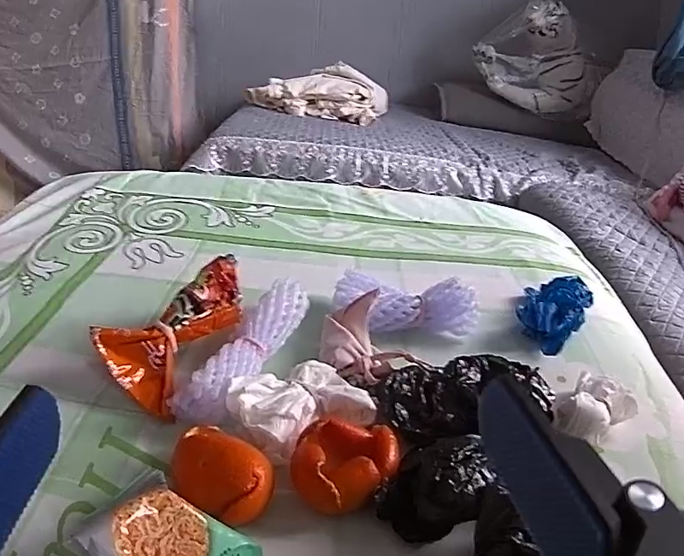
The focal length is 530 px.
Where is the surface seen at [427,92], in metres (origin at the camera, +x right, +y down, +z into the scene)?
(0.406, -0.829, 2.270)

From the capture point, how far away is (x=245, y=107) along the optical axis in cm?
185.9

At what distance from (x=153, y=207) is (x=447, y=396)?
1.442ft

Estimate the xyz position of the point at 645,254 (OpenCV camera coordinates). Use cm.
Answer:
(66.9, -3.9, 101.5)

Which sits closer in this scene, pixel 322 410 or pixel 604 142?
pixel 322 410

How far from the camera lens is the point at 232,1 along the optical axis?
2.07 meters

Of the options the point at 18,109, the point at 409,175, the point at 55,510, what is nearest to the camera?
the point at 55,510

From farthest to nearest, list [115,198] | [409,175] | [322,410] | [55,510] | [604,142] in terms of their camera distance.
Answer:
[604,142] → [409,175] → [115,198] → [322,410] → [55,510]

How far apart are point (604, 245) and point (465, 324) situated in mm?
748

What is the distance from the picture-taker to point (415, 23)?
2138 mm

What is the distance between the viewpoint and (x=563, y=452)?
0.278 feet

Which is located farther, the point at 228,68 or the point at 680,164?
the point at 228,68

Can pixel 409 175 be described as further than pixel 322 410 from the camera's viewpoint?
Yes

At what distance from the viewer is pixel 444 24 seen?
7.013 ft

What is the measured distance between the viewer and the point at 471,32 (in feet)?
7.06

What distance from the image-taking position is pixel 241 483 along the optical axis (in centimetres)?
25.6

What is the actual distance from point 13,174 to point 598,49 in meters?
2.64

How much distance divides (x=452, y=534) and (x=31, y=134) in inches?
84.40

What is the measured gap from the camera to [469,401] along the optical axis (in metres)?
0.32

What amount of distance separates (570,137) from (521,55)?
1.329ft

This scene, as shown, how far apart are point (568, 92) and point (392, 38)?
81.7 cm

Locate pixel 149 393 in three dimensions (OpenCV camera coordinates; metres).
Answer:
(-0.125, 0.078, 0.326)

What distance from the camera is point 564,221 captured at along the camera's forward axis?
3.890 ft
